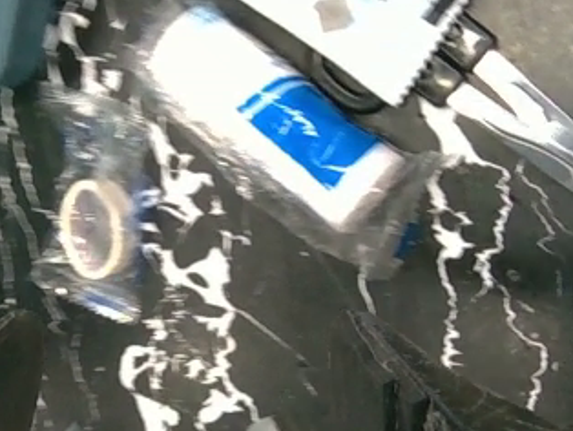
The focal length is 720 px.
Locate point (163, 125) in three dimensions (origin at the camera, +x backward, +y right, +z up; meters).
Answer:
(-0.262, -0.045, 0.033)

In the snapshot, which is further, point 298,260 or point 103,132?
point 103,132

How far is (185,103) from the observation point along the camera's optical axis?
0.742ft

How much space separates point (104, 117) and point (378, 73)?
10.9 centimetres

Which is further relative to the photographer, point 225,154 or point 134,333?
point 134,333

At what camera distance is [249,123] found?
8.55 inches

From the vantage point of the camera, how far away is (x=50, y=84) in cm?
27.9

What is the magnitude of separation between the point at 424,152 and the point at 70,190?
13.6cm

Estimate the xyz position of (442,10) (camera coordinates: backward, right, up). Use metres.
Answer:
(-0.211, 0.044, 0.058)

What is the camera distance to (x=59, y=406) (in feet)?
0.996

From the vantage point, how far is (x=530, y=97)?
213 millimetres

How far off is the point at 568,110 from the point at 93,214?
16.4 centimetres

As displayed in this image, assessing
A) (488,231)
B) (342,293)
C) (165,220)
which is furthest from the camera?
(165,220)

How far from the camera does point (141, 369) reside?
283 mm

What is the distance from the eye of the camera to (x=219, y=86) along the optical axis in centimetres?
22.0

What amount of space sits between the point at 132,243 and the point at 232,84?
81 mm

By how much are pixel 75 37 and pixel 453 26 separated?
0.141m

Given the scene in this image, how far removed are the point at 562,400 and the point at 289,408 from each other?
0.301 feet

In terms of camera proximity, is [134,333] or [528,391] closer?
[528,391]

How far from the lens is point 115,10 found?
26.3 cm

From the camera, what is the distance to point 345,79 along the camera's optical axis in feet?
0.759

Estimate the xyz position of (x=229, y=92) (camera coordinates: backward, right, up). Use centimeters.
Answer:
(-21.9, -1.8, 3.7)

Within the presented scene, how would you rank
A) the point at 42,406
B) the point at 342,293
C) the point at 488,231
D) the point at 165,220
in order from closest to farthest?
1. the point at 488,231
2. the point at 342,293
3. the point at 165,220
4. the point at 42,406
